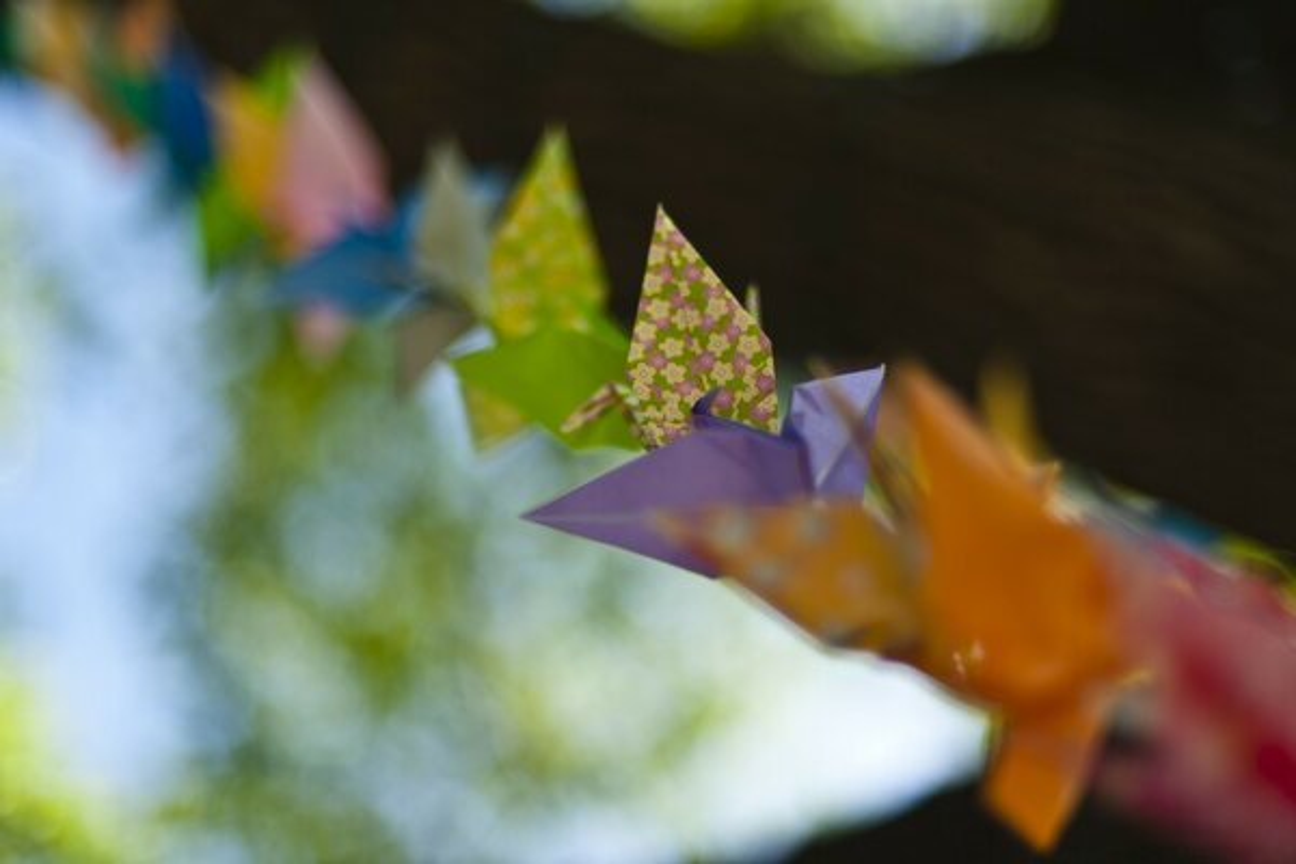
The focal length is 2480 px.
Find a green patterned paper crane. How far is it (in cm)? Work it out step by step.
Location: (545, 314)
Edges: (541, 424), (551, 130)
Span in pixels = sqrt((551 - 541)^2 + (424 - 130)^2) = 294 px
Real span: about 5.8 cm
Depth = focal length * real span / span in pixels = 2480 * 5.8 / 294 = 48.9 cm
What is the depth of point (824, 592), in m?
0.354
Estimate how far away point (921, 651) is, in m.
0.357
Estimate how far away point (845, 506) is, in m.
0.357
